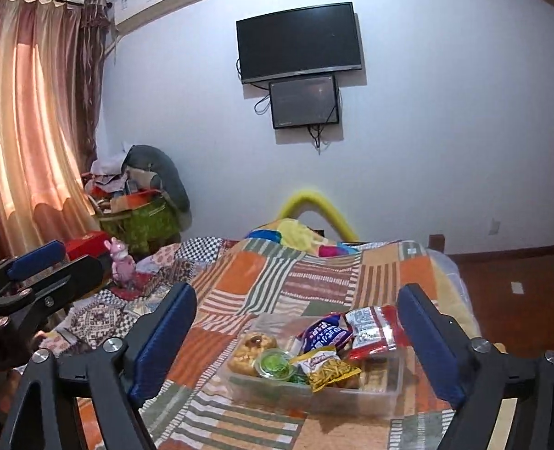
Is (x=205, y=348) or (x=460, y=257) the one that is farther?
(x=460, y=257)

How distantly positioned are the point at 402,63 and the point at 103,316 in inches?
75.06

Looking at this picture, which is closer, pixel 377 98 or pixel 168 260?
pixel 168 260

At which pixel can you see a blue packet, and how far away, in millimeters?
(327,334), 385 millimeters

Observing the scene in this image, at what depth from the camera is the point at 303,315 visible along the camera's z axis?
66.9cm

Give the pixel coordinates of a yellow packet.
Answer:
(333, 370)

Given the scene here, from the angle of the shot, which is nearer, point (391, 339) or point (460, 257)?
point (391, 339)

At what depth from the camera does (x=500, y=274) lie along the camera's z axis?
1.38 m

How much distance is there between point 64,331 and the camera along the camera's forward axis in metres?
0.78

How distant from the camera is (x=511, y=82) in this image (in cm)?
113.1

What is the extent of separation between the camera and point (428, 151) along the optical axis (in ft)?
4.81

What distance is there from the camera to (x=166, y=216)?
1910 mm

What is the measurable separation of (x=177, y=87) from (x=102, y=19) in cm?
111.5

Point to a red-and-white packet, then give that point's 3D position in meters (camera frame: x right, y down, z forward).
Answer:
(372,331), at (0.127, 0.145, 0.347)

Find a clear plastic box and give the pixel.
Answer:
(349, 400)

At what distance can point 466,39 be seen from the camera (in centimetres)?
113.7

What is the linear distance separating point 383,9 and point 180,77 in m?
1.41

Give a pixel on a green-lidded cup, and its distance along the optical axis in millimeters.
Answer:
[275, 363], 356 millimeters

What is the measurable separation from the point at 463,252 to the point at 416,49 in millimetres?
1331

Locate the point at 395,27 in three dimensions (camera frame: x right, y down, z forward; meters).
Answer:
(0.677, -1.152, 1.252)

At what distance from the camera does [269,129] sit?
1.69 meters

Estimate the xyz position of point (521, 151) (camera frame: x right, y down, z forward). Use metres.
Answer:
(1.545, -0.456, 1.255)

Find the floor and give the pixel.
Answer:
(510, 276)
